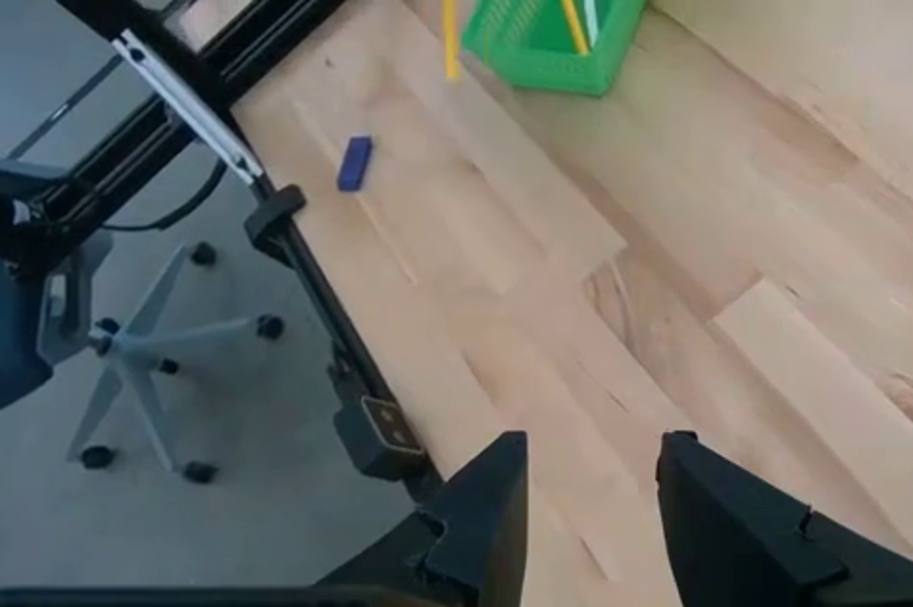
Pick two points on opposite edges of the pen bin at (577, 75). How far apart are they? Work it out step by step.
True span ≈ 12.0 cm
Opposite edges: (466, 48), (629, 48)
Span in pixels = 629 − 466 = 163 px
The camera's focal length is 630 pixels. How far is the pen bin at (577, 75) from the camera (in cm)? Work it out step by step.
Distance from the camera = focal length × true span / span in pixels = 630 × 12.0 / 163 = 46.4 cm
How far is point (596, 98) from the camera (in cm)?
46.7
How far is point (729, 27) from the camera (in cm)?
44.6
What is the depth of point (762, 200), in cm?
39.7
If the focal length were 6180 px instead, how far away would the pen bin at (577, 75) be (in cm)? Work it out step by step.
Distance from the camera = focal length × true span / span in pixels = 6180 × 12.0 / 163 = 455.0 cm
